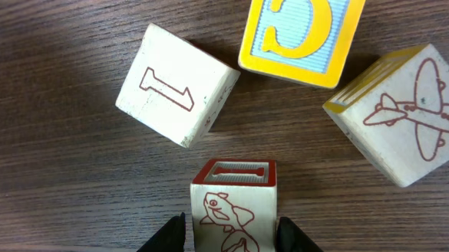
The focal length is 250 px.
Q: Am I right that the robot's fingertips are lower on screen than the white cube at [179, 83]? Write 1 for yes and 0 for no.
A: 1.
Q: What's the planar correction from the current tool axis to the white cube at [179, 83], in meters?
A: Left by 0.016 m and up by 0.054 m.
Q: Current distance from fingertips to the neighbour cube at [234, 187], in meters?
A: About 0.022 m.
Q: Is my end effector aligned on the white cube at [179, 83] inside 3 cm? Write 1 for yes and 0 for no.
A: 0
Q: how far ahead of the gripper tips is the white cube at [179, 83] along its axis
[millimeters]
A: About 5 mm.
